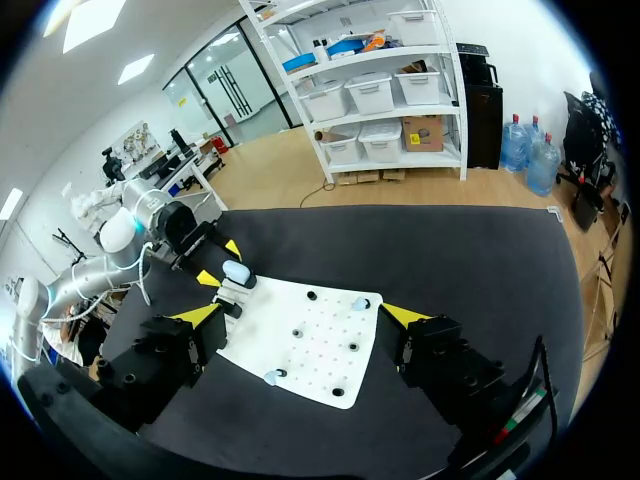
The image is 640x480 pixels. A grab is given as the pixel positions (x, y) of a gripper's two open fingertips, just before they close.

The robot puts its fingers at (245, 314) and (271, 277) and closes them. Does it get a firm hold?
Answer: No

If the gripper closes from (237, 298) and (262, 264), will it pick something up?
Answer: Yes

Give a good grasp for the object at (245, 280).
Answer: [[234, 289], [249, 265]]

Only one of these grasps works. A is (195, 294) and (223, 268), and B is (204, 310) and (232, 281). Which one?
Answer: A

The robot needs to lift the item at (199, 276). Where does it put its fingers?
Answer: [[200, 290], [214, 272]]

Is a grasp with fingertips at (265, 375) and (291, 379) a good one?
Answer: Yes

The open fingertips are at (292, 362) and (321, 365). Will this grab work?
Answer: No

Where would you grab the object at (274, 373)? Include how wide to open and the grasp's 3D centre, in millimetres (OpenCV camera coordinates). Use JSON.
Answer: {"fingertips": [[266, 361], [291, 396]], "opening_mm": 63, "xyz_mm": [-38, 186, 224]}

